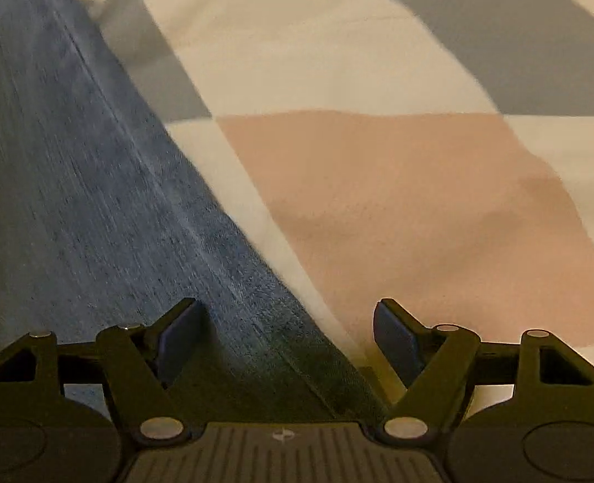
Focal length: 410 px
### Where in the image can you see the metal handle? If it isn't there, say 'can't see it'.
can't see it

